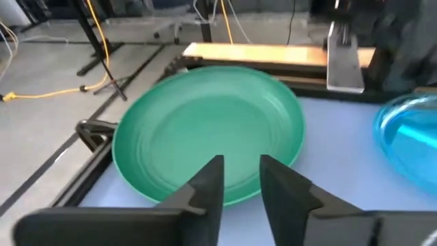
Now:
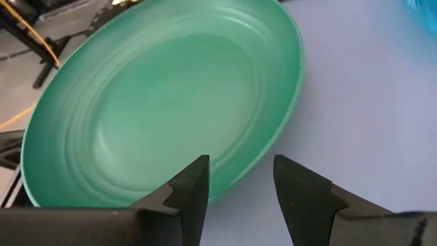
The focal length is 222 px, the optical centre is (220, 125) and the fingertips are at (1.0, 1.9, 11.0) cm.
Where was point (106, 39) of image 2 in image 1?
[182, 81]
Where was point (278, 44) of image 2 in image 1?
[291, 124]
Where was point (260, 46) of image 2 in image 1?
[279, 121]
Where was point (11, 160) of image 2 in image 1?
[93, 140]
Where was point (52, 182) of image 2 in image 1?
[126, 166]
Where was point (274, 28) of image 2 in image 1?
[290, 113]
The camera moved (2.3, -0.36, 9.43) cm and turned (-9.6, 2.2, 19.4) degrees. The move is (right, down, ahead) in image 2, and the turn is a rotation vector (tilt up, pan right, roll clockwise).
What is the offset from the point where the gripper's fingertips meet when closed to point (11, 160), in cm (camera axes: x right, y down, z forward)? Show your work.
In image 1: (93, 140)
Lens distortion: small
Corrected for the turn = (93, 140) rotated by (9.6, -2.2, -19.4) degrees = (90, 147)
Shift in x = 90 - 11 = 79 px
Pixels from centre = 90 - 220 = -130 px
Depth = (focal length * move right - pixels from centre * move ahead) / shift = (222 * 2.3 - (-130) * 9.43) / 79 = (510.6 - (-1225.9)) / 79 = 1736.5 / 79 = 22.0 cm
Right of the camera: about -21.0 cm
Down from the camera: about 3.5 cm
From the fingertips = (right, down, depth) - fingertips = (-21.0, 3.5, 22.0) - (1.0, 1.9, 11.0) = (-22.0, 1.6, 11.0) cm
Would the fingertips close on that exact spot? no
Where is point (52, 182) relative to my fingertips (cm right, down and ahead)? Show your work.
In image 1: (126, 166)
Lens distortion: small
Corrected for the turn = (126, 166) rotated by (9.6, -2.2, -19.4) degrees = (131, 159)
Shift in x = 131 - 52 = 79 px
Pixels from centre = 131 - 220 = -89 px
Depth = (focal length * move right - pixels from centre * move ahead) / shift = (222 * 2.3 - (-89) * 9.43) / 79 = (510.6 - (-839.27)) / 79 = 1349.87 / 79 = 17.1 cm
Right of the camera: about -13.1 cm
Down from the camera: about 4.5 cm
From the fingertips = (right, down, depth) - fingertips = (-13.1, 4.5, 17.1) - (1.0, 1.9, 11.0) = (-14.1, 2.6, 6.1) cm
Would the fingertips close on that exact spot? no
